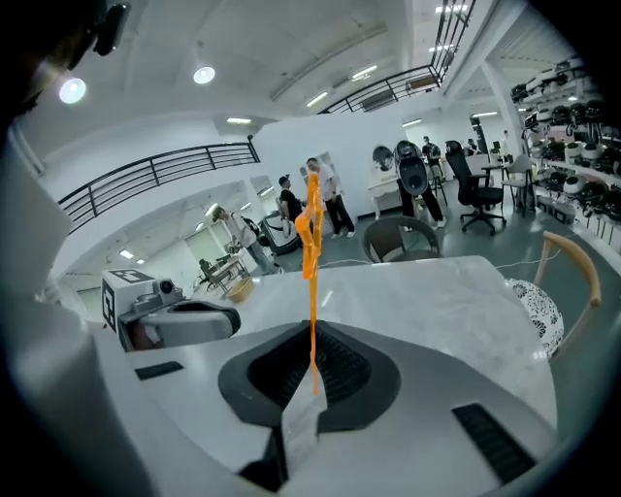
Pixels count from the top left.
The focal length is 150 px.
**Question:** Please determine whether the surface at (225, 131) is closer to the camera than the surface at (379, 210). (yes/no)
**Answer:** no

**Question:** Which is nearest the camera out of the surface at (374, 254) and the surface at (285, 318)?
**Answer:** The surface at (285, 318) is closest.

**Question:** If you measured from the camera, how much farther would the surface at (287, 243) be than the surface at (426, 246), in metres? A rough figure will do.
**Answer:** About 2.0 meters further away.

